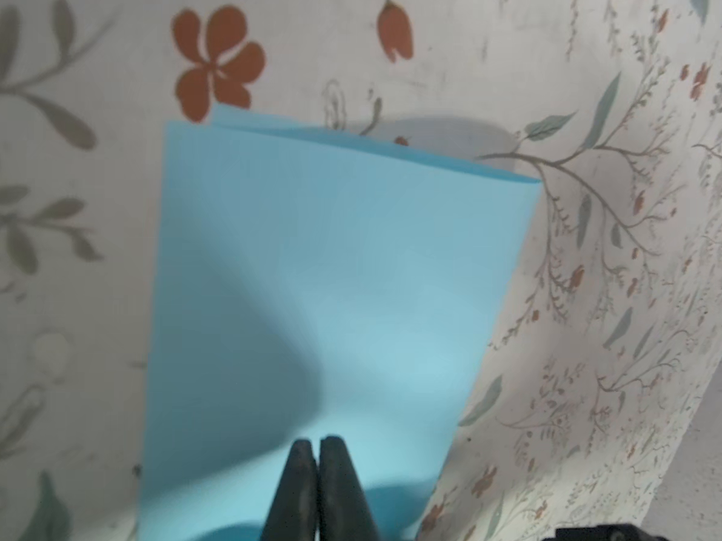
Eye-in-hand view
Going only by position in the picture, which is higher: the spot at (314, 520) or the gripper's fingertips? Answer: the gripper's fingertips
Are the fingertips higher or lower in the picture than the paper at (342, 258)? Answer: lower
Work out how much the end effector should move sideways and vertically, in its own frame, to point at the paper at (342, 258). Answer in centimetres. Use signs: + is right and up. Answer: 0.5, 4.1
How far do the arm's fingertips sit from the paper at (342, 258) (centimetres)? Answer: 4.5
